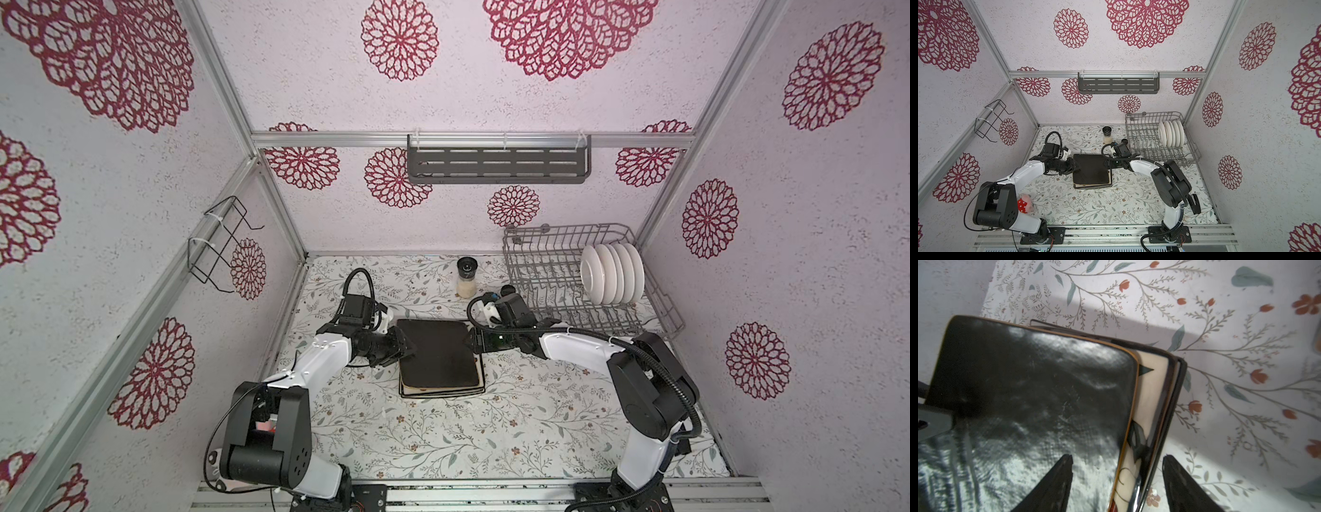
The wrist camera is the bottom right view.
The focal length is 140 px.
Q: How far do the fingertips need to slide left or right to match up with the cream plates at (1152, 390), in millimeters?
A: 29mm right
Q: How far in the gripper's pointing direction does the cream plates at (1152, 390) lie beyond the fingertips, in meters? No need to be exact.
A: 0.03m
